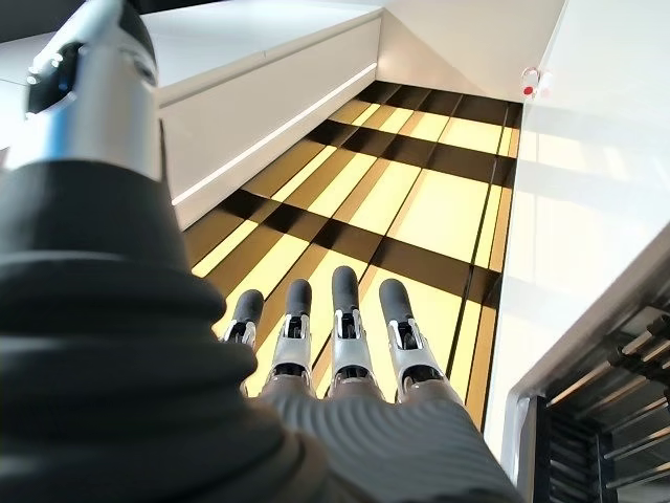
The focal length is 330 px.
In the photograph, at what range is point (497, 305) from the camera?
739 millimetres

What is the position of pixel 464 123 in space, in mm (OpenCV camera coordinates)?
(664, -485, 1464)

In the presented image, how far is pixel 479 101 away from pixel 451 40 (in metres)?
0.311

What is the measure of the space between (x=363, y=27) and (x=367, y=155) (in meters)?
0.616

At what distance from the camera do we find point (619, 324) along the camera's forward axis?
31.8 centimetres

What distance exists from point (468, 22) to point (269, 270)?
1405 mm

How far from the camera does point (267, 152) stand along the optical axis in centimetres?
108.4

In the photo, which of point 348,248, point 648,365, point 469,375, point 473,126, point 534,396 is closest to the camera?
point 648,365

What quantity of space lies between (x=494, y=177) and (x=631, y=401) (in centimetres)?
92.1

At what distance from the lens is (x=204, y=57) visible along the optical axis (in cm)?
87.4

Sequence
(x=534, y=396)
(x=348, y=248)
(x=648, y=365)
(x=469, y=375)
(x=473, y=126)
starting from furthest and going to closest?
1. (x=473, y=126)
2. (x=348, y=248)
3. (x=469, y=375)
4. (x=534, y=396)
5. (x=648, y=365)

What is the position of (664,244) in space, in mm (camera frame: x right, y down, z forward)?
(280, 10, 266)

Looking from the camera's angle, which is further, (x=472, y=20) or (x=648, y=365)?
(x=472, y=20)

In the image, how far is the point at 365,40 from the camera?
1.511 meters

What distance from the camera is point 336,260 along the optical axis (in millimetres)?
888

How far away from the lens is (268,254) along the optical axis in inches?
35.68

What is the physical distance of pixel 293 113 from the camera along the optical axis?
1156 millimetres

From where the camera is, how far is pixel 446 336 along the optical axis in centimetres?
69.0

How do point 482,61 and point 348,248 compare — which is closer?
point 348,248

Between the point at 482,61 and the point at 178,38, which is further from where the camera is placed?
the point at 482,61

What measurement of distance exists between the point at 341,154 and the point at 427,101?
676 mm

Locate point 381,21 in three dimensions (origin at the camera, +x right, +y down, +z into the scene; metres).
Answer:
(0.321, -1.010, 1.585)

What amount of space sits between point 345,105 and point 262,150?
2.311 ft
